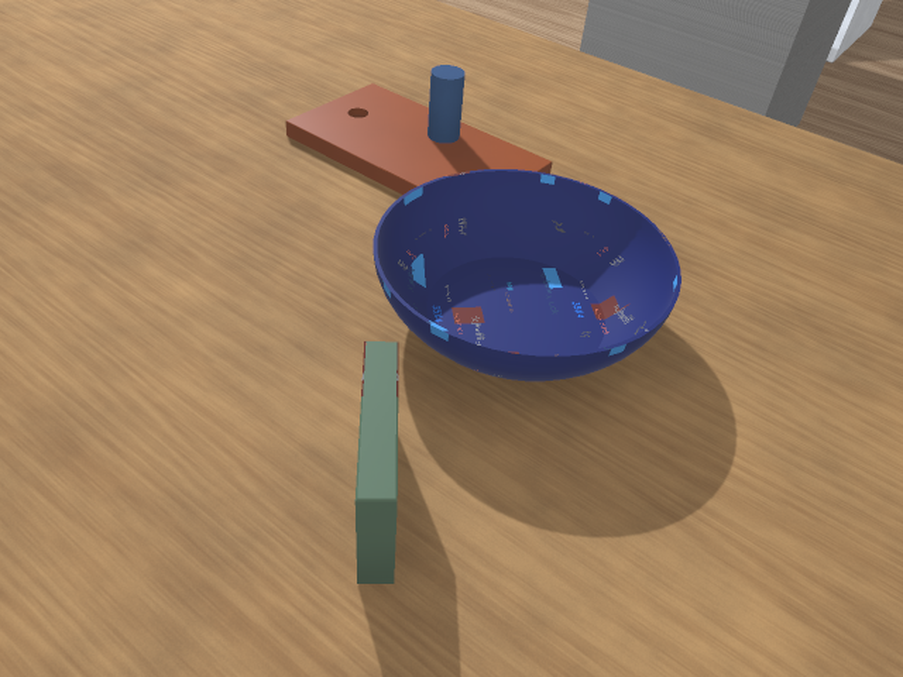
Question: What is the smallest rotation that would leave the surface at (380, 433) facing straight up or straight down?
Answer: 0 degrees

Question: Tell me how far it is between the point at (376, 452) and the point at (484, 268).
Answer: 9 inches

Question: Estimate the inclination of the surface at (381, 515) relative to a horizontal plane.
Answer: 90 degrees

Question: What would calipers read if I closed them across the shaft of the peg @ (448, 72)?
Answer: 1 inch

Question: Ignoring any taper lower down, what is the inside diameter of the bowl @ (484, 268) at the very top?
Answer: 7 inches

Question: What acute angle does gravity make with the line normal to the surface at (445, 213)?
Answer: 60 degrees

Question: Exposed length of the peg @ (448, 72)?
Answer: 2 inches

